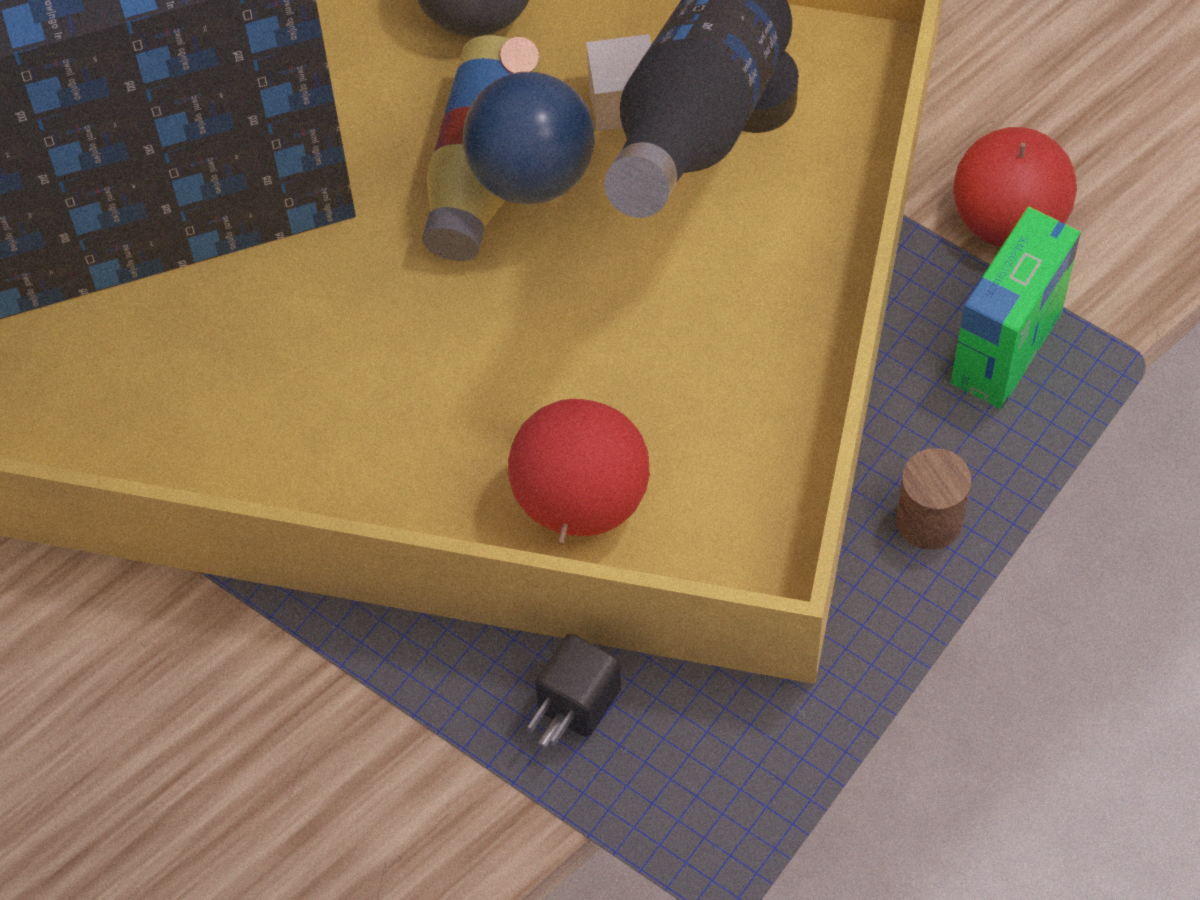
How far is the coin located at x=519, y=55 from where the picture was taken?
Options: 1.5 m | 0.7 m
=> 1.5 m
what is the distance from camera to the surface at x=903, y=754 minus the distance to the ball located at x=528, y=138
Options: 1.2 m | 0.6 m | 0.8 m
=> 0.6 m
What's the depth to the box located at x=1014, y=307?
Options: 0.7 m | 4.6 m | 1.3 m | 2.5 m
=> 1.3 m
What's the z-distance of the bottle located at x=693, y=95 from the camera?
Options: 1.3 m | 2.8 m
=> 1.3 m
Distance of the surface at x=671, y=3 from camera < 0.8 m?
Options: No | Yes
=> No
